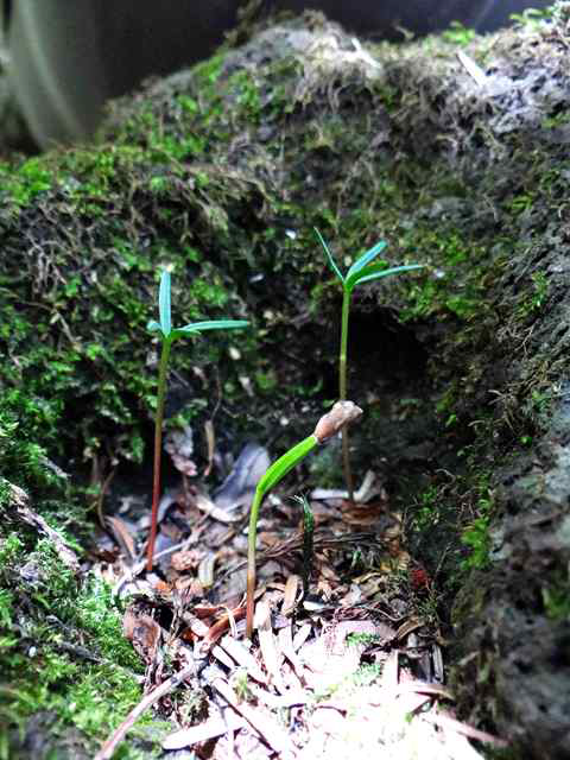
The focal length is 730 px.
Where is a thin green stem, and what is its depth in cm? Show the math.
Pixel: (158, 449)
Edge pixels: (149, 570), (165, 340)
Size in pixels = √((165 − 149)² + (570 − 340)²) = 231 px
Physical size ≈ 3.8 cm
Distance from the camera = focal length × physical size ÷ size in pixels = 730 × 3.8 ÷ 231 = 12.0 cm
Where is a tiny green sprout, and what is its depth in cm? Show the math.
Pixel: (160, 393)
Edge pixels: (146, 569), (168, 272)
Size in pixels = √((168 − 146)² + (569 − 272)²) = 298 px
Physical size ≈ 4.5 cm
Distance from the camera = focal length × physical size ÷ size in pixels = 730 × 4.5 ÷ 298 = 11.0 cm
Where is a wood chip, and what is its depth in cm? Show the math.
Pixel: (268, 645)
Edge pixels: (259, 602), (282, 692)
Size in pixels = √((282 − 259)² + (692 − 602)²) = 93 px
Physical size ≈ 1.4 cm
Distance from the camera = focal length × physical size ÷ size in pixels = 730 × 1.4 ÷ 93 = 11.0 cm
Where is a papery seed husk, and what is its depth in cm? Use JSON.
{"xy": [336, 419], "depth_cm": 10.8}
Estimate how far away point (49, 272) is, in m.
0.14
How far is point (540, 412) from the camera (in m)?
0.10
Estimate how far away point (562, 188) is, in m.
0.13
